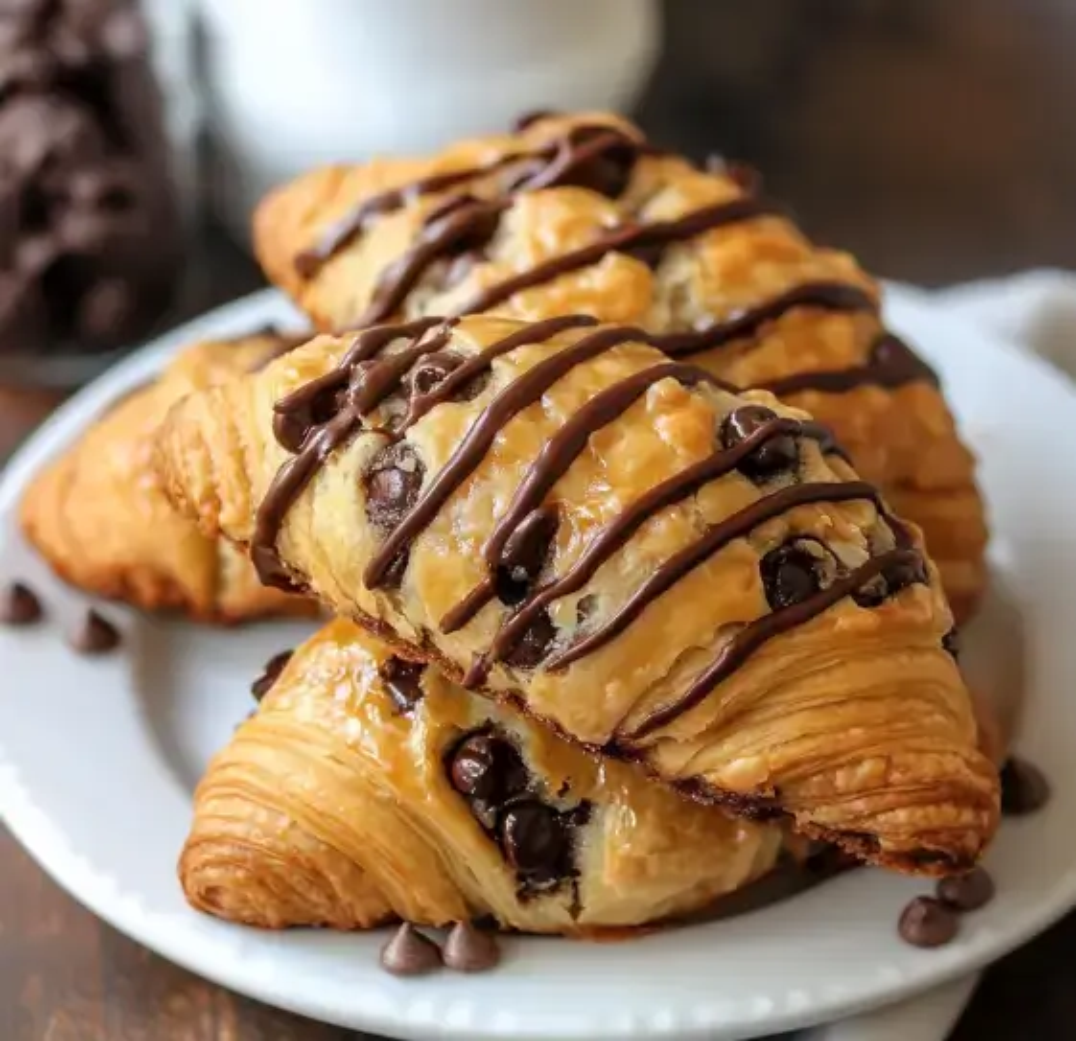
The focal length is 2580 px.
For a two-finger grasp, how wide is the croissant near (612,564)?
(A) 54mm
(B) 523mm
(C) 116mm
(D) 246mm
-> A
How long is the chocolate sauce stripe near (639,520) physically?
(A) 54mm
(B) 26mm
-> A
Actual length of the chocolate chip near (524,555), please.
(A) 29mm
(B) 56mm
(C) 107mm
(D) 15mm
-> D
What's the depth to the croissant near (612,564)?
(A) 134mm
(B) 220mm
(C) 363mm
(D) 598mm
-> C
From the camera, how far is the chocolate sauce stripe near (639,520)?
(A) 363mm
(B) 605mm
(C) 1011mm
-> A
